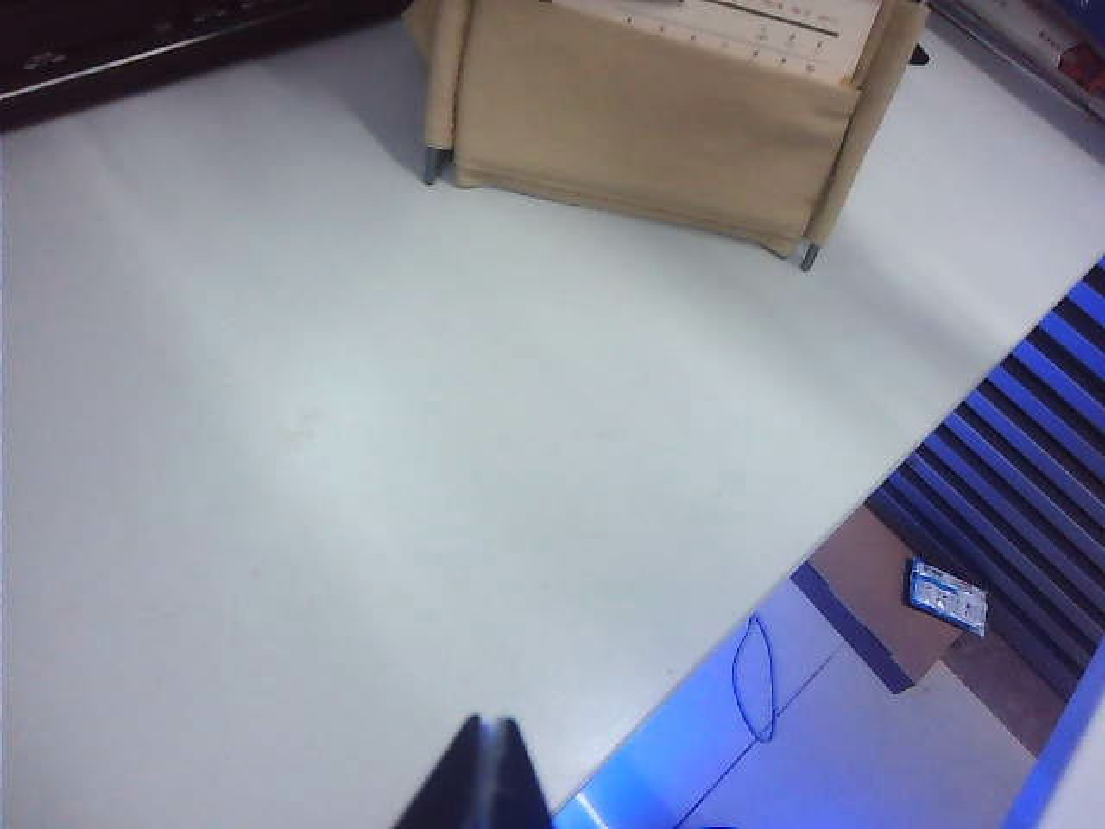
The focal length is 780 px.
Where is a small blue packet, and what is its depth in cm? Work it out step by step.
Pixel: (947, 598)
Endpoints: (907, 578), (986, 617)
Span in pixels = √((986 - 907)² + (617 - 578)²) = 88 px
Physical span ≈ 13.6 cm
Depth = focal length · physical span / span in pixels = 780 · 13.6 / 88 = 120.5 cm
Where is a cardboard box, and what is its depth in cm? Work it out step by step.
Pixel: (898, 598)
Endpoints: (841, 637), (905, 579)
Span in pixels = √((905 - 841)² + (637 - 579)²) = 86 px
Physical span ≈ 13.9 cm
Depth = focal length · physical span / span in pixels = 780 · 13.9 / 86 = 126.1 cm
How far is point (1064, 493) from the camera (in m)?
1.01
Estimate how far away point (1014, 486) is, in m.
1.06
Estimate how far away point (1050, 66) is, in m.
0.51
